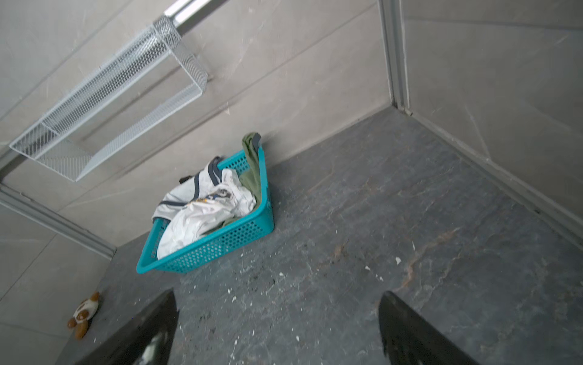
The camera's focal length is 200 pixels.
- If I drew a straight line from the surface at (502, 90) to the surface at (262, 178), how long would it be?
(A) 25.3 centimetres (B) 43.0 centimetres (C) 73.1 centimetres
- B
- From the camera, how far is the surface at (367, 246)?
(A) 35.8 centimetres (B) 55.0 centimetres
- A
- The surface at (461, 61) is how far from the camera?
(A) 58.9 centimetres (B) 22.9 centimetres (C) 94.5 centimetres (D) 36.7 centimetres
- D
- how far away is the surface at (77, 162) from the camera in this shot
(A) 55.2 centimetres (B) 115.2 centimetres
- A
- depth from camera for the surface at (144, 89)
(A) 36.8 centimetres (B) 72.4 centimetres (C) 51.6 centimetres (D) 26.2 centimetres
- C
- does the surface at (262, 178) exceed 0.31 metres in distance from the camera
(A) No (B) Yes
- B
